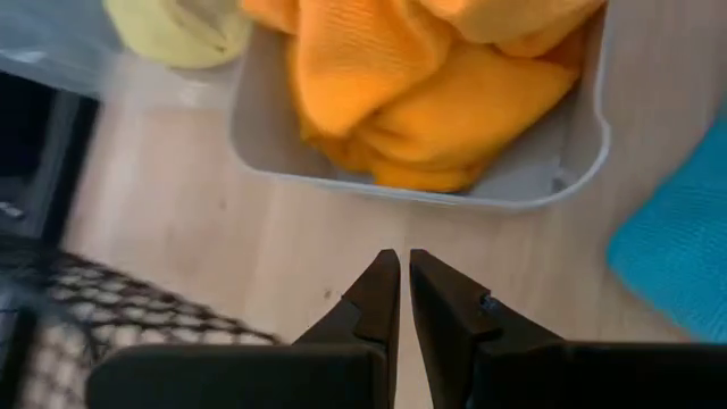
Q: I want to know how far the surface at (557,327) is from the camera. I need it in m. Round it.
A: The surface at (557,327) sits about 0.17 m away.
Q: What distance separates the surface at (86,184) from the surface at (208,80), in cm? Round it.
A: It comes to 16 cm.
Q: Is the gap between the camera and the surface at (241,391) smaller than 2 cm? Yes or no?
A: No.
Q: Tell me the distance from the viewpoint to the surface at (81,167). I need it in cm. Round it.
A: It's about 33 cm away.
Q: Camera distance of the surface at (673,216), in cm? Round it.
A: Roughly 14 cm.
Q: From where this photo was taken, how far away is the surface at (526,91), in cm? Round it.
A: Looks like 15 cm.
